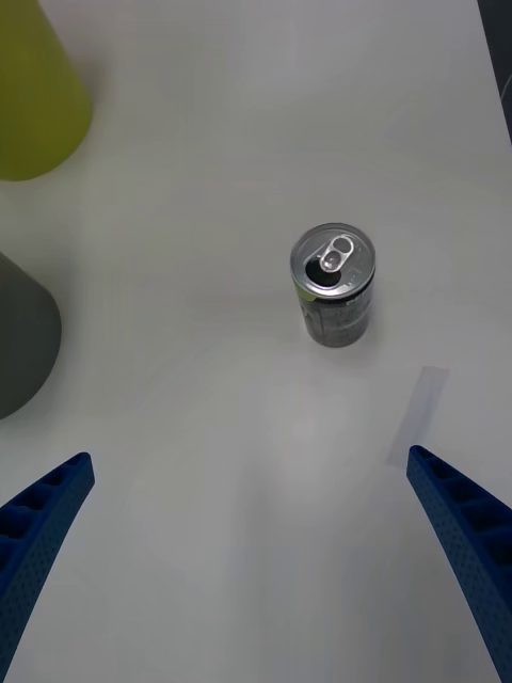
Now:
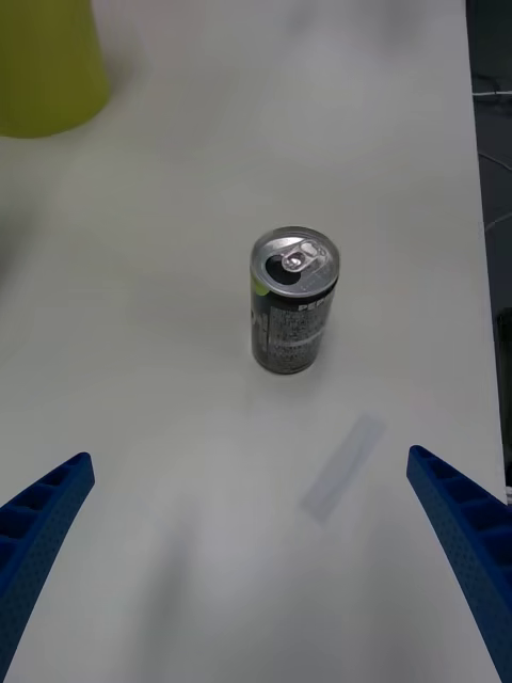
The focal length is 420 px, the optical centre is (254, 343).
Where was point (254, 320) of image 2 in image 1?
[305, 313]
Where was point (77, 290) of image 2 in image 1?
[136, 316]
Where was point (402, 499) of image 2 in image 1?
[477, 434]
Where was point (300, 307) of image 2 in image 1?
[347, 303]
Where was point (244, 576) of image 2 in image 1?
[354, 528]
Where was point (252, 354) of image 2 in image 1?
[308, 334]
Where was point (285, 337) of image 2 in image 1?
[338, 324]
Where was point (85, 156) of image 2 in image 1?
[95, 177]
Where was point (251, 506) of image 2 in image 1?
[344, 470]
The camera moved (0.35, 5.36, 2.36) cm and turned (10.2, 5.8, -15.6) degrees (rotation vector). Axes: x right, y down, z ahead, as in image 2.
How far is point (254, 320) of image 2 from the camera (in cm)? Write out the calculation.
Match in image 1: (305, 313)
Lens distortion: small
Without the rotation = (305, 313) rotated by (-10.2, -5.8, 15.6) degrees = (259, 396)
Shift in y = 396 - 320 = 76 px
Pixels from centre = 396 - 343 = 53 px
Depth = (focal length × move down - pixels from centre × move ahead) / shift = (420 × 5.36 - 53 × 2.36) / 76 = (2251.2 - 125.08) / 76 = 2126.12 / 76 = 28.0 cm
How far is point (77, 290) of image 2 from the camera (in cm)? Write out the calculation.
Match in image 1: (136, 316)
Lens distortion: small
Without the rotation = (136, 316) rotated by (-10.2, -5.8, 15.6) degrees = (91, 353)
Shift in y = 353 - 290 = 63 px
Pixels from centre = 353 - 343 = 10 px
Depth = (focal length × move down - pixels from centre × move ahead) / shift = (420 × 5.36 - 10 × 2.36) / 63 = (2251.2 - 23.6) / 63 = 2227.6 / 63 = 35.4 cm
